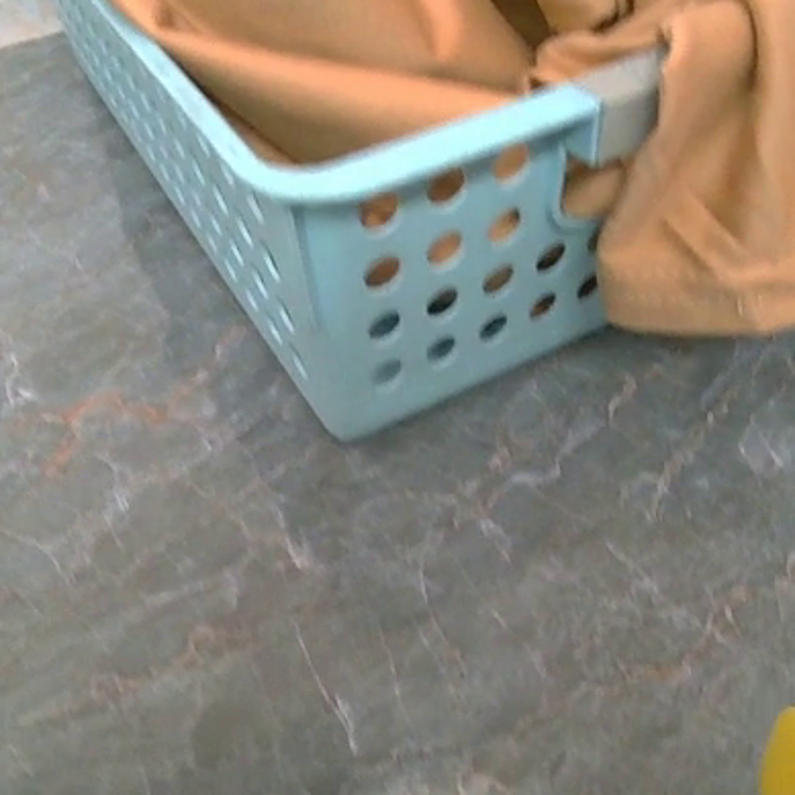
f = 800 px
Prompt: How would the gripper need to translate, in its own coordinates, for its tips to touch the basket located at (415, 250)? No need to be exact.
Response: right: 0 in, then up: 1 in, then forward: 4 in

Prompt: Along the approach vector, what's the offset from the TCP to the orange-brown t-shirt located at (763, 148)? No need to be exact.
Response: 4 in

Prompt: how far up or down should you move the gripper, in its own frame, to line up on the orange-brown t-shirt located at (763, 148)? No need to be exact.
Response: up: 2 in

